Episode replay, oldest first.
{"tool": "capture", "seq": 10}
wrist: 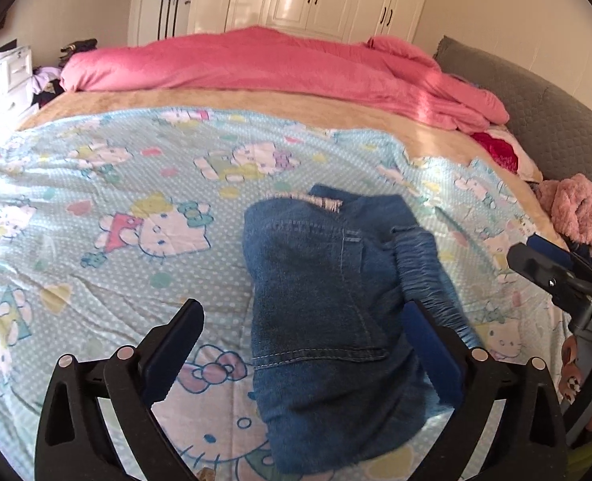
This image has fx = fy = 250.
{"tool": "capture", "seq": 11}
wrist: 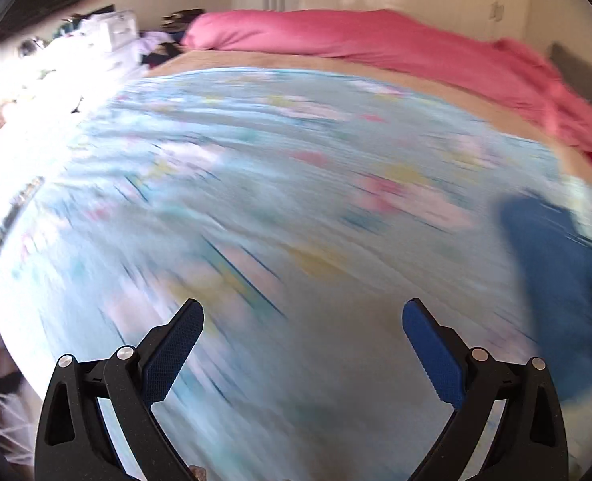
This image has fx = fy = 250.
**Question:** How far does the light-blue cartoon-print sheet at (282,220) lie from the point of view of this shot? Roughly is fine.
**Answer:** 7 inches.

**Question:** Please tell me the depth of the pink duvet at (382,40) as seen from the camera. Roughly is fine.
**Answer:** 17 inches.

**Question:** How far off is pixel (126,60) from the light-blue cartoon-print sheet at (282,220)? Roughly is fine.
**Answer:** 62 inches.

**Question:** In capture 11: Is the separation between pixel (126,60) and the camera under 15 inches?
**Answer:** No.

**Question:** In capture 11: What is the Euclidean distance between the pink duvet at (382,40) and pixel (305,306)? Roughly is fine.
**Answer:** 26 inches.

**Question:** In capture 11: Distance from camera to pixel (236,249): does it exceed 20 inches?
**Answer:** No.

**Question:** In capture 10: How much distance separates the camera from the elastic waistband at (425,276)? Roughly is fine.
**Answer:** 6 inches.

